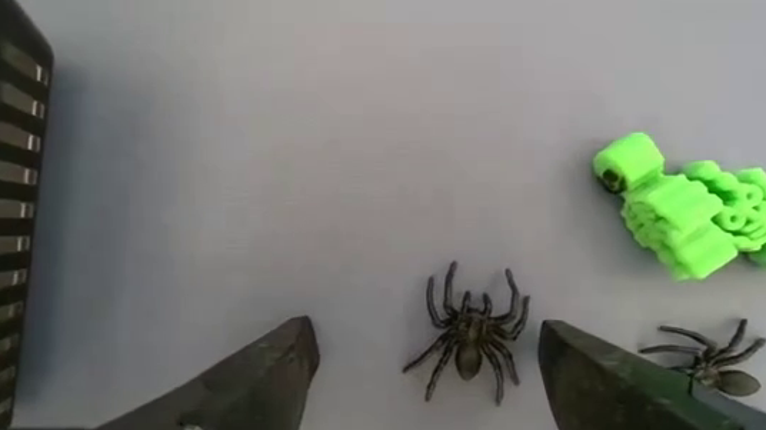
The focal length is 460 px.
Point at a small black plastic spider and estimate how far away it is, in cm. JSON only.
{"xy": [736, 383], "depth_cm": 10.8}
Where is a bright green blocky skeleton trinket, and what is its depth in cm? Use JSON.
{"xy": [703, 215], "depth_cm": 9.5}
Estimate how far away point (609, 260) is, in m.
0.108
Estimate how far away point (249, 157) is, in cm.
10.2
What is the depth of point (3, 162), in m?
0.083
